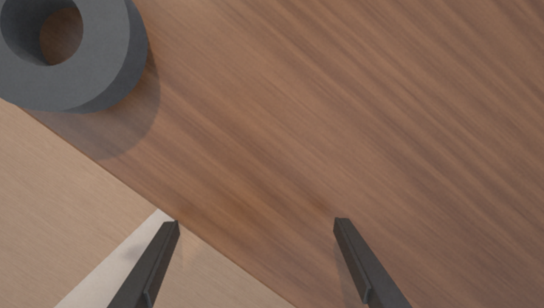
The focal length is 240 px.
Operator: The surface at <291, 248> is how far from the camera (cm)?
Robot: 13.4 cm
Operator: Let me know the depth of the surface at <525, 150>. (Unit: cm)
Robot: 14.4 cm
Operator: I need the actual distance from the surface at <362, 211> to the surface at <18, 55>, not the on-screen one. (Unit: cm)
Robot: 17.5 cm
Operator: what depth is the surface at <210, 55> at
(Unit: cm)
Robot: 11.8 cm
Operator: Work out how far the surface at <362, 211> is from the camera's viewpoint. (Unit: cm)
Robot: 13.6 cm
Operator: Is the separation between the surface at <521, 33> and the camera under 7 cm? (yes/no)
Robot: No
